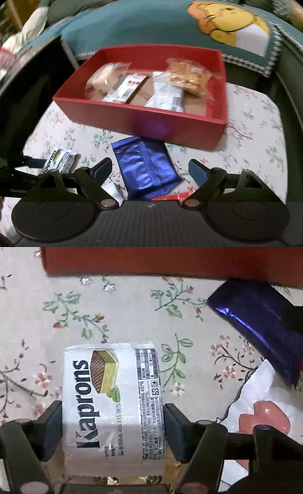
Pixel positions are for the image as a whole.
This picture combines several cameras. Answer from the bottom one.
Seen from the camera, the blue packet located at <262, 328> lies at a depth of 21 cm.
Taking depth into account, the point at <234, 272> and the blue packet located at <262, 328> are 5 cm apart.
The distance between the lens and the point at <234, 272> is 22 cm.
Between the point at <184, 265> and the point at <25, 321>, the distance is 13 cm.
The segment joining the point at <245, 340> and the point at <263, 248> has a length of 8 cm.
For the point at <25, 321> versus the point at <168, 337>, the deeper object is the point at <168, 337>.
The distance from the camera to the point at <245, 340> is 22 cm.
